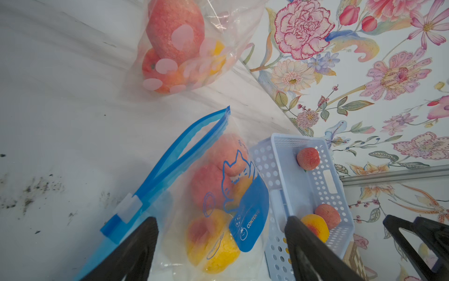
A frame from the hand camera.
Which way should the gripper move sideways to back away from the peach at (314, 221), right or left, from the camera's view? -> left
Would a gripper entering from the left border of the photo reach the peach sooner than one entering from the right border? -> no
